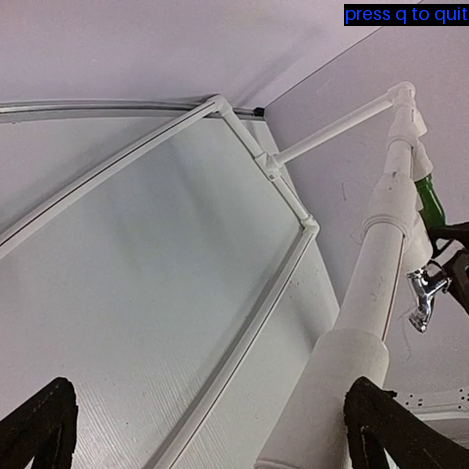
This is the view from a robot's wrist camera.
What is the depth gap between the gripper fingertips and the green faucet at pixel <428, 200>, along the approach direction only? 8.7 inches in the pointing direction.
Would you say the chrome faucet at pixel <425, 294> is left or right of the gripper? Right, no doubt.
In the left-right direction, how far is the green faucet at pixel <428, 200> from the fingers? Probably 8.8 inches right.
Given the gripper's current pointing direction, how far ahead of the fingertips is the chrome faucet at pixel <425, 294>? Something like 4.8 inches.
